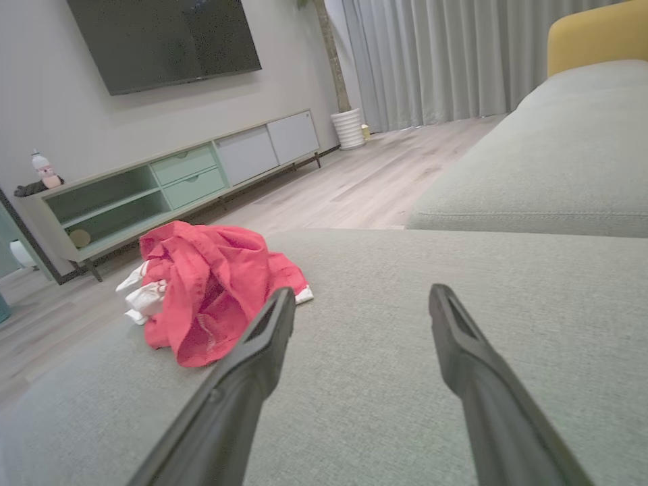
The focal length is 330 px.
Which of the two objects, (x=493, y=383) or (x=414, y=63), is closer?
(x=493, y=383)

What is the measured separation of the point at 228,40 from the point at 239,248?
2822mm

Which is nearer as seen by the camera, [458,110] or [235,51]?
[235,51]

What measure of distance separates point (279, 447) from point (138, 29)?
2.711 meters

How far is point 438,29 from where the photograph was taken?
132.36 inches

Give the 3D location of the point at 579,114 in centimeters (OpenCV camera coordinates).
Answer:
(65.5, -33.4, 80.6)

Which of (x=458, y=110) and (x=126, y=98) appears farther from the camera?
(x=458, y=110)

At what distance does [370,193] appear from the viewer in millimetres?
1991

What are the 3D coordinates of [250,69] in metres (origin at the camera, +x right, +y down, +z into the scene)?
(-0.582, -1.394, 2.841)

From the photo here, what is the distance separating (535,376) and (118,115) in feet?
8.722

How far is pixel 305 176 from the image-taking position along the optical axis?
2946 millimetres

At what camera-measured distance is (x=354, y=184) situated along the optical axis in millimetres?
2261

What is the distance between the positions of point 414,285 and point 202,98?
2.782m

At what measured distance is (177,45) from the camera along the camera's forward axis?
2.400 m

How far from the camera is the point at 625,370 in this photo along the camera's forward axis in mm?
170

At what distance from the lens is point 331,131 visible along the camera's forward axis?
12.222 ft

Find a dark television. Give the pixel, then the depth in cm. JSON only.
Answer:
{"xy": [168, 36], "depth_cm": 235.3}

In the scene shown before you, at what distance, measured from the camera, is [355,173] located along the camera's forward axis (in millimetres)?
2559
